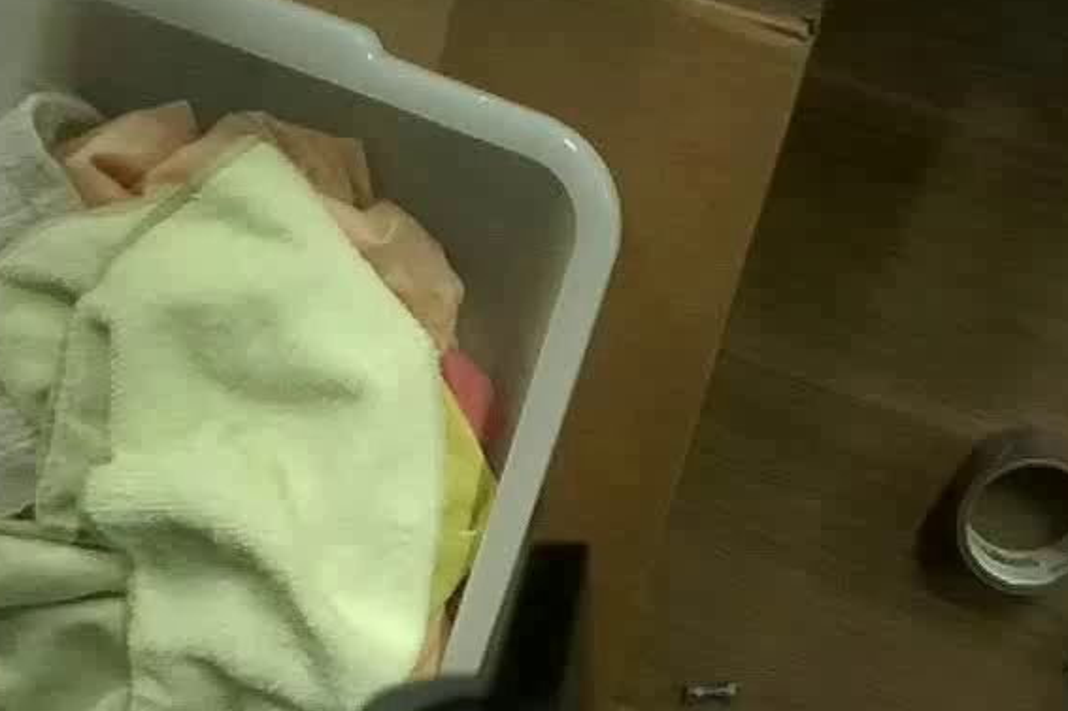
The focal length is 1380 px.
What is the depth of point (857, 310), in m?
0.82
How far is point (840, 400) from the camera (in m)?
0.84
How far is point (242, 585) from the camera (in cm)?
48.4
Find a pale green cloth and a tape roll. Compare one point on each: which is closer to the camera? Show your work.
Pale green cloth: pixel (200, 598), depth ≈ 48.9 cm
Tape roll: pixel (1023, 485), depth ≈ 83.1 cm
Comparison: 48.9 < 83.1
Closer to the camera: pale green cloth
